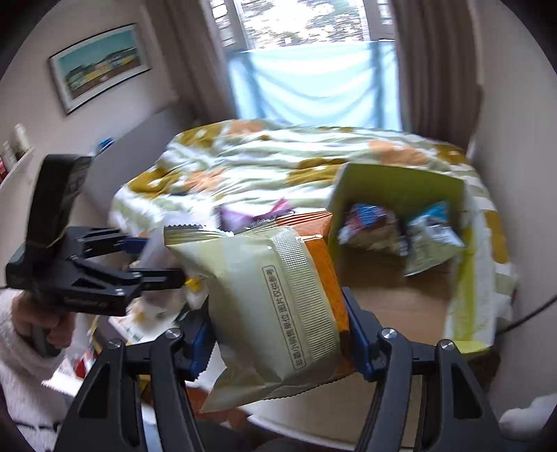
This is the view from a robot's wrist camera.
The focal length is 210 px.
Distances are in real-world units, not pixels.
**What's the straight distance from point x=198, y=354 over to point x=142, y=174? No need to be exact.**
The actual distance between point x=198, y=354 and point x=142, y=174 is close to 135 cm.

**How far back from the lens is point x=283, y=122? No need to be exact.**
Point x=283, y=122 lies at roughly 140 cm from the camera.

**Point x=106, y=209 and point x=261, y=370: distance? No need to be exact.**
The distance separating point x=106, y=209 and point x=261, y=370 is roughly 139 cm.

**Give me the depth of point x=261, y=370. No need to be exact.**
The distance from the camera to point x=261, y=370 comes out to 8 cm.

**Estimate the camera's range to point x=142, y=174. No need to be exact.**
The distance from the camera to point x=142, y=174 is 107 cm.

**From this vantage point, how far off is point x=106, y=209? No need to be exact.**
Relative to the camera, point x=106, y=209 sits at a depth of 97 cm.

